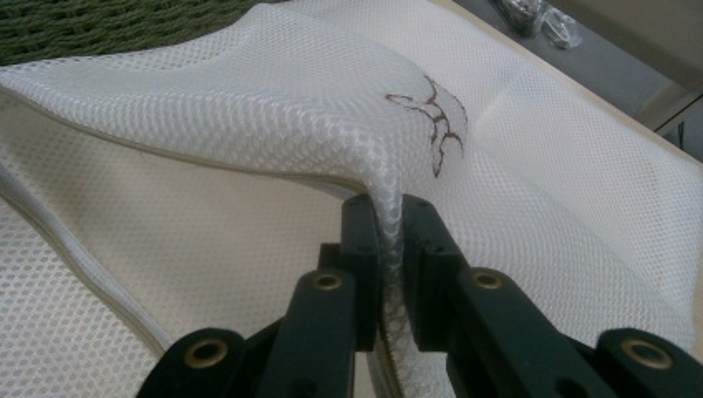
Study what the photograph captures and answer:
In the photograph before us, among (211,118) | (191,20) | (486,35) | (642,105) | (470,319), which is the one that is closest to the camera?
(470,319)

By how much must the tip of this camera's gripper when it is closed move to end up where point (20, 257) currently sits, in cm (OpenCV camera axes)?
(-16.5, 1.9, 5.7)

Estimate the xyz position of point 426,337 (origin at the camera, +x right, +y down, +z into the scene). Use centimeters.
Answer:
(1.7, 3.1, 8.0)

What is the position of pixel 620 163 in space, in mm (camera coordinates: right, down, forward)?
(242, -33, 319)

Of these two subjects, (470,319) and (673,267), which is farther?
(673,267)

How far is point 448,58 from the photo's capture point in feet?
1.141

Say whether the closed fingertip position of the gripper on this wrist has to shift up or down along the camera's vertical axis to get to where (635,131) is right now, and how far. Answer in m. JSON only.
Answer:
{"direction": "up", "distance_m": 0.076}

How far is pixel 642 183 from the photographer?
31.1cm

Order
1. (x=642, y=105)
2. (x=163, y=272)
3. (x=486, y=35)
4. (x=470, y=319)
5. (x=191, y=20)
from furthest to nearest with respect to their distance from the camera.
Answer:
(x=642, y=105), (x=486, y=35), (x=191, y=20), (x=163, y=272), (x=470, y=319)

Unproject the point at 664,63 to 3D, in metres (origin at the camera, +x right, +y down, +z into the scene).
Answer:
(1.170, -0.508, 1.333)

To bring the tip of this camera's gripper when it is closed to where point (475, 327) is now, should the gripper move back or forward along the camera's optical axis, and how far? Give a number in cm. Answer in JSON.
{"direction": "back", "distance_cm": 5.0}

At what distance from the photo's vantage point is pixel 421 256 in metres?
0.079

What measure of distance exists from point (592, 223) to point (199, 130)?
11.16 inches

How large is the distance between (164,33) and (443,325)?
273 mm

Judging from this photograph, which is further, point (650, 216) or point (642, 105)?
point (642, 105)

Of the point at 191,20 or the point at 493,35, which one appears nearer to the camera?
the point at 191,20

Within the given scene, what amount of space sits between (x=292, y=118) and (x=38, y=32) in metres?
0.192

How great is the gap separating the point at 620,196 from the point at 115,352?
1.192 feet

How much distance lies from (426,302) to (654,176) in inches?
13.85

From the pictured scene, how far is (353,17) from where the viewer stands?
34.5cm

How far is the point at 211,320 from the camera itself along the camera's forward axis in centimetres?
17.3

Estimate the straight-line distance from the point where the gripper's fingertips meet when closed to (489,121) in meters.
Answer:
0.242

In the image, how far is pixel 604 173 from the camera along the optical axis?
30.8 centimetres

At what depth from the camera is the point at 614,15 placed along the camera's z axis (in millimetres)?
1347

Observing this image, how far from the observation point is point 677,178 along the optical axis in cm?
32.4

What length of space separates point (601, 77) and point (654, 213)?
6.444ft

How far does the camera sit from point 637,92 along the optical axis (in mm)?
1833
